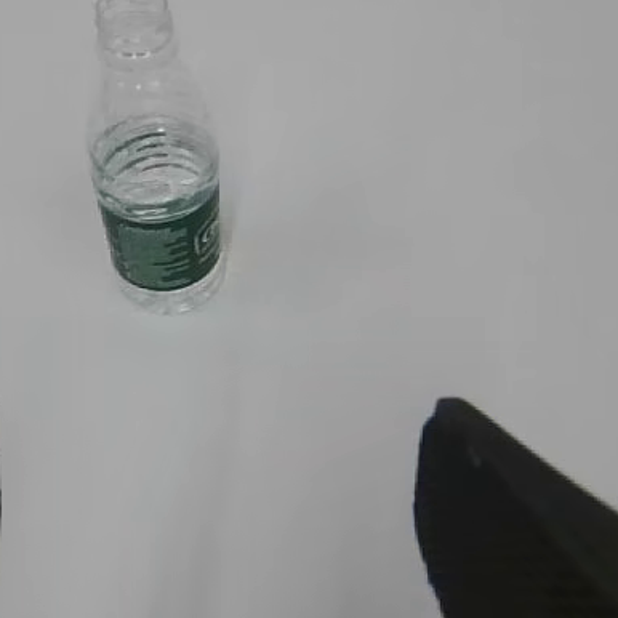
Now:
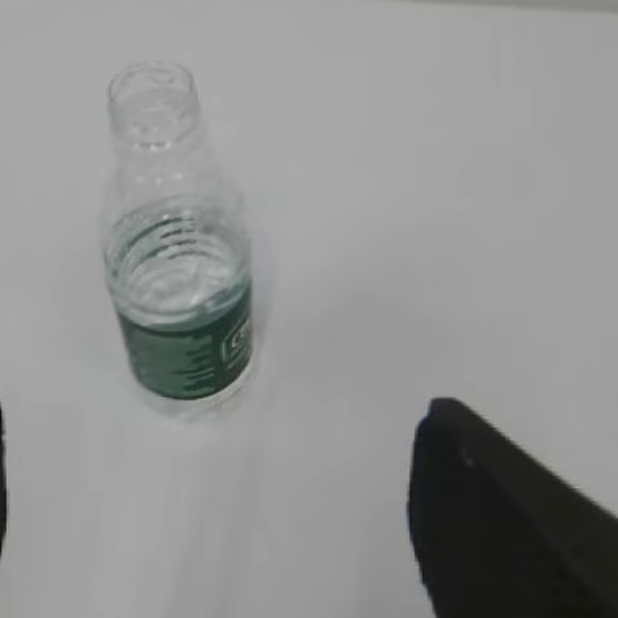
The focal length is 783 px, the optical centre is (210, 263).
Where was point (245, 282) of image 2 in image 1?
[214, 182]
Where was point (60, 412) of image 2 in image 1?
[51, 308]
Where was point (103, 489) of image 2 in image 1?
[93, 369]
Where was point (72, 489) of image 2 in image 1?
[66, 370]
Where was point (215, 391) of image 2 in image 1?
[189, 283]
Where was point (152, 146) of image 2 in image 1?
[134, 55]
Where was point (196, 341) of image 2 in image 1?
[173, 233]
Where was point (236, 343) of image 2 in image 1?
[207, 238]
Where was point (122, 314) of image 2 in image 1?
[106, 208]
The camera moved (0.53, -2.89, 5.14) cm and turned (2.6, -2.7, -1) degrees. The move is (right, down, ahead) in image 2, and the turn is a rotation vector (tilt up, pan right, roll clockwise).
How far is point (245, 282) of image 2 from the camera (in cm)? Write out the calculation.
Same point in image 1: (214, 182)
Lens distortion: small
With the camera's turn undone = (214, 182) rotated by (-2.6, 2.7, 1) degrees = (252, 218)
Disparity in y = 218 - 282 = -64 px
Pixels from centre = 218 - 263 = -45 px
Depth = (focal length * move down - pixels from centre * move ahead) / disparity = (783 * (-2.89) - (-45) * 5.14) / (-64) = (-2262.87 - (-231.3)) / (-64) = -2031.57 / (-64) = 31.7 cm
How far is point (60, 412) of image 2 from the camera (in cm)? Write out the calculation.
Same point in image 1: (51, 308)
Lens distortion: small
With the camera's turn undone = (51, 308) rotated by (-2.6, 2.7, 1) degrees = (88, 341)
Disparity in y = 341 - 412 = -71 px
Pixels from centre = 341 - 263 = 78 px
Depth = (focal length * move down - pixels from centre * move ahead) / disparity = (783 * (-2.89) - 78 * 5.14) / (-71) = (-2262.87 - 400.92) / (-71) = -2663.79 / (-71) = 37.5 cm
